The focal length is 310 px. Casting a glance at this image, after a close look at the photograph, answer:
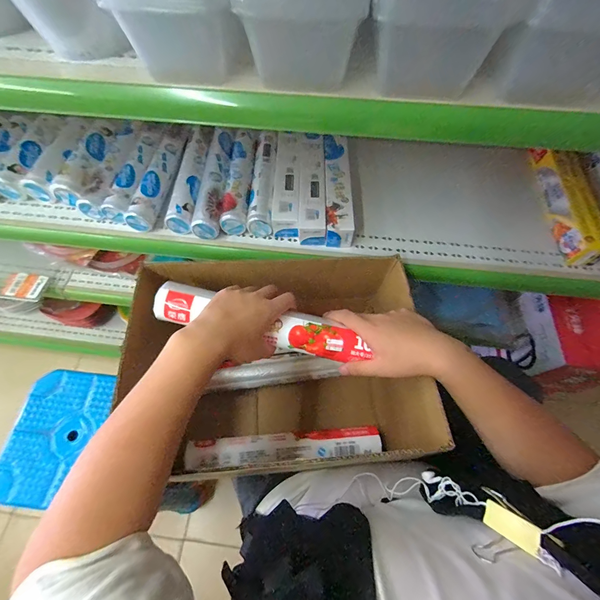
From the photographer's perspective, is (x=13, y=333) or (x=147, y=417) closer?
(x=147, y=417)

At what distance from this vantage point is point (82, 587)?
239 millimetres

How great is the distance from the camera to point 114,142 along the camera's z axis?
65.4cm

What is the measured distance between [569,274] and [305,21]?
0.576m

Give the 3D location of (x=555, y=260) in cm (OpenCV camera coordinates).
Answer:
(46.0, -7.1, 56.0)

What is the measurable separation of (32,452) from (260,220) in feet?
2.334

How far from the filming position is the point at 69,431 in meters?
0.705

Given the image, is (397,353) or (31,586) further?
(397,353)

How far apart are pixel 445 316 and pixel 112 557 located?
840 millimetres

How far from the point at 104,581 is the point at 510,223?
795mm

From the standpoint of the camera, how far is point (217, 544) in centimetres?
113.5

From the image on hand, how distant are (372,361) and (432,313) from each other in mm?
535

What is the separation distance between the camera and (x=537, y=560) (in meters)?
0.234

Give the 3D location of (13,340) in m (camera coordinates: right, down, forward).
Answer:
(-1.328, 0.189, 1.443)

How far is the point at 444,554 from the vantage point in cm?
25.5

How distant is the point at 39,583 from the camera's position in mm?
239

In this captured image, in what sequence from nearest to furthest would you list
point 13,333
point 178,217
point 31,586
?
1. point 31,586
2. point 178,217
3. point 13,333

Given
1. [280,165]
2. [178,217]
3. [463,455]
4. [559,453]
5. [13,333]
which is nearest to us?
[559,453]

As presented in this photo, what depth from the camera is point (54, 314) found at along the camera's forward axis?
118.2cm

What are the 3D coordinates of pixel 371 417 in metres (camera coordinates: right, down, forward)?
(0.149, 0.244, 0.647)

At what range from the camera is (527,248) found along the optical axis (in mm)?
631

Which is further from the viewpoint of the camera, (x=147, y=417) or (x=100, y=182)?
(x=100, y=182)

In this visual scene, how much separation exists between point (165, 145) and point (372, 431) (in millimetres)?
715
